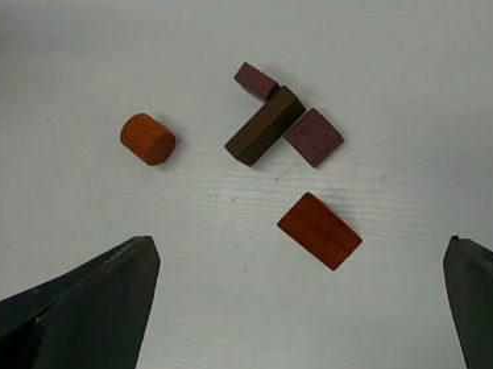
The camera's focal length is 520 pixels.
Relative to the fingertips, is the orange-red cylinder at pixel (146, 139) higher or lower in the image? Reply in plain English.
The orange-red cylinder at pixel (146, 139) is higher in the image.
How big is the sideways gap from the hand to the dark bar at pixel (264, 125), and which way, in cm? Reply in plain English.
I need to move sideways to line up with the dark bar at pixel (264, 125), and the move is 2.3 centimetres left.
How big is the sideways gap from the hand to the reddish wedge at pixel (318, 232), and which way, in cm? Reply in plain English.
I need to move sideways to line up with the reddish wedge at pixel (318, 232), and the move is 1.3 centimetres right.
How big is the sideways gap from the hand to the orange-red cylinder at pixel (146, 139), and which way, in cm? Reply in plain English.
I need to move sideways to line up with the orange-red cylinder at pixel (146, 139), and the move is 10.8 centimetres left.
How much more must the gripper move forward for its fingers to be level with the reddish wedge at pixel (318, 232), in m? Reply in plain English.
Along the tool axis, the reddish wedge at pixel (318, 232) sits beyond the tool tip by 0.111 metres.
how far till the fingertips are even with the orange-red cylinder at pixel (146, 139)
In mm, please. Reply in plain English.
The approach-axis offset between the TCP and the orange-red cylinder at pixel (146, 139) is 179 millimetres.
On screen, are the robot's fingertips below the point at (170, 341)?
No.
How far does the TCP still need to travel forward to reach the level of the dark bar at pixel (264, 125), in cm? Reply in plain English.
The remaining forward travel before the fingers are even with the dark bar at pixel (264, 125) is 17.3 centimetres.
